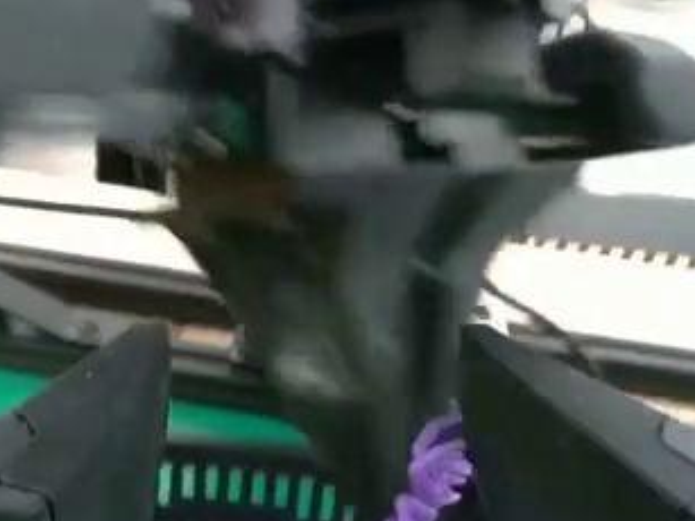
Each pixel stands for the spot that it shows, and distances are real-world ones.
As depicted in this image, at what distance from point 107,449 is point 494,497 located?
0.051 m

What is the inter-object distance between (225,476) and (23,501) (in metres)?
0.159

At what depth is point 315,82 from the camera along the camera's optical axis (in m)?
0.127

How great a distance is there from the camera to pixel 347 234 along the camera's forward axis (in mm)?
139

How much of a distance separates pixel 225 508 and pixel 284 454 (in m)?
0.025

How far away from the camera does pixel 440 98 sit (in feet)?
0.456

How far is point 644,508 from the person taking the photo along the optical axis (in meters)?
0.070

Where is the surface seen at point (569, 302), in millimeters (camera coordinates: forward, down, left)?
(382, 20, -108)

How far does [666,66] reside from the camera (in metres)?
0.138

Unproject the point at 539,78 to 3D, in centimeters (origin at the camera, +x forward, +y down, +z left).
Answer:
(14.8, -3.6, -3.7)

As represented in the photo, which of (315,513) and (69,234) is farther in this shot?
(69,234)

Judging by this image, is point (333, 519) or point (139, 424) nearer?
point (139, 424)

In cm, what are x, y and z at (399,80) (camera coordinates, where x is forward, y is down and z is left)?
(13.5, -3.3, -0.9)

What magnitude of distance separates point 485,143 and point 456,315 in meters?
0.037

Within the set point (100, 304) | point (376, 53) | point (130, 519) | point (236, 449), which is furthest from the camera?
point (100, 304)

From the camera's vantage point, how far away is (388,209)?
0.142m

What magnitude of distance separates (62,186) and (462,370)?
1.186 ft

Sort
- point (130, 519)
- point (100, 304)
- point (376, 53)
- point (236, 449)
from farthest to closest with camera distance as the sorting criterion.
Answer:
1. point (100, 304)
2. point (236, 449)
3. point (376, 53)
4. point (130, 519)

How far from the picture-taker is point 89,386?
0.255 ft

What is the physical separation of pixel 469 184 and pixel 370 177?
2.7cm

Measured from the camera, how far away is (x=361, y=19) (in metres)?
0.127

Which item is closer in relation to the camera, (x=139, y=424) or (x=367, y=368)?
(x=139, y=424)

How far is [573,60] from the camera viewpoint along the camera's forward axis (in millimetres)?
145
